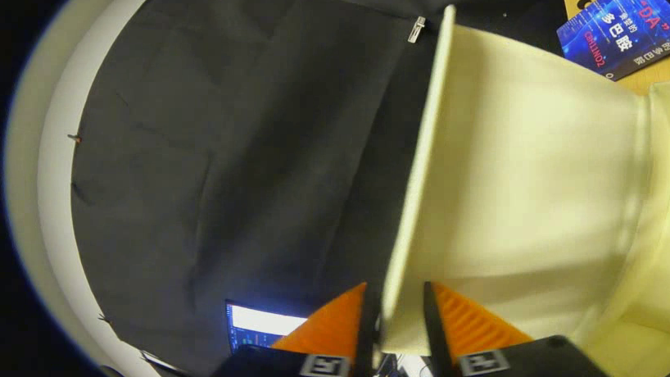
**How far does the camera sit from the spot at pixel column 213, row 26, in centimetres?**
Maybe 69.8cm.

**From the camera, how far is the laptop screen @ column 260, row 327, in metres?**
Looks like 0.610m.

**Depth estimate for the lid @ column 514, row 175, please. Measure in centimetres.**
About 13.7cm from the camera.

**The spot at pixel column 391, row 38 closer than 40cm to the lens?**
no

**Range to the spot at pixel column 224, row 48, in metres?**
Approximately 0.713m.

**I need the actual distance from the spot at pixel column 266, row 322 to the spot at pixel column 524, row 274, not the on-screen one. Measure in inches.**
approx 25.9in

